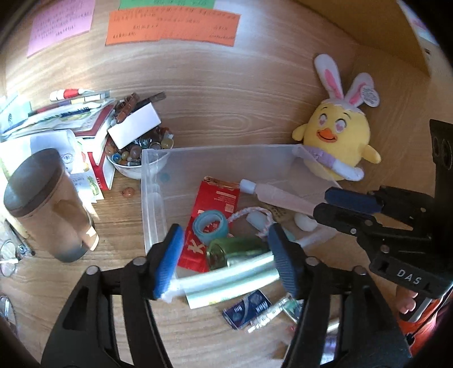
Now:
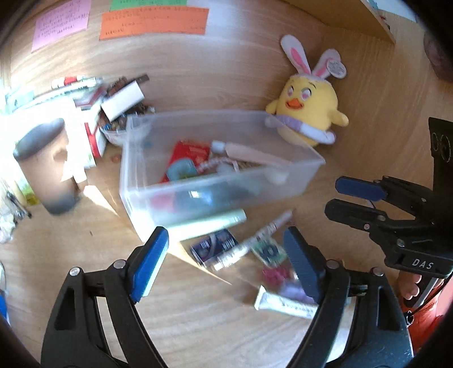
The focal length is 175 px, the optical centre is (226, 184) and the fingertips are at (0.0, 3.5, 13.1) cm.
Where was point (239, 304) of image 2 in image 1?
[268, 359]
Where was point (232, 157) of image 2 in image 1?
[263, 202]
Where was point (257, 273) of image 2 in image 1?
[286, 329]
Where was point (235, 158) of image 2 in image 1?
[266, 203]
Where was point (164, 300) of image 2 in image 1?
[195, 360]
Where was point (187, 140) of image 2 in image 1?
[213, 179]
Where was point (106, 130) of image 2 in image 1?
[115, 162]
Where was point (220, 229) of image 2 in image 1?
[253, 290]
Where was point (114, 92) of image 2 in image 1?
[123, 116]
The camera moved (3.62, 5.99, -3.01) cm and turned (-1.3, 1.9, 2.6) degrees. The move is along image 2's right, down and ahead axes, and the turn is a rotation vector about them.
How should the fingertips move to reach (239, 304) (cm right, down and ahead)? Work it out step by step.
Same point in image 1: (268, 359)
Lens distortion: too large to triangulate
Depth by eye ~ 14.4 cm
Right of the camera ~ 1.2 cm
Down from the camera ~ 12.1 cm
Offset = (right, down, depth) - fingertips = (1.2, 12.1, 14.4) - (0.0, 3.5, 13.1) = (1.2, 8.6, 1.3) cm
Between the fingers? no
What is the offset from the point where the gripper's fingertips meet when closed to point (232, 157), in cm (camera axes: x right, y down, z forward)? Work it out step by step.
Same point in image 1: (263, 202)
Lens distortion: small
Without the rotation = (263, 202) rotated by (1.3, -1.9, -2.6) degrees = (258, 196)
Disparity in y = 196 - 157 = 39 px
Pixels from centre = 196 - 184 = 12 px
Depth = (focal length * move down - pixels from centre * move ahead) / disparity = (175 * 5.99 - 12 * (-3.01)) / 39 = (1048.25 - (-36.12)) / 39 = 1084.37 / 39 = 27.8 cm
Right of the camera ~ 0.8 cm
Down from the camera ~ -4.2 cm
Offset = (right, down, depth) - fingertips = (0.8, -4.2, 27.8) - (0.0, 3.5, 13.1) = (0.8, -7.7, 14.7) cm
Between the fingers? no
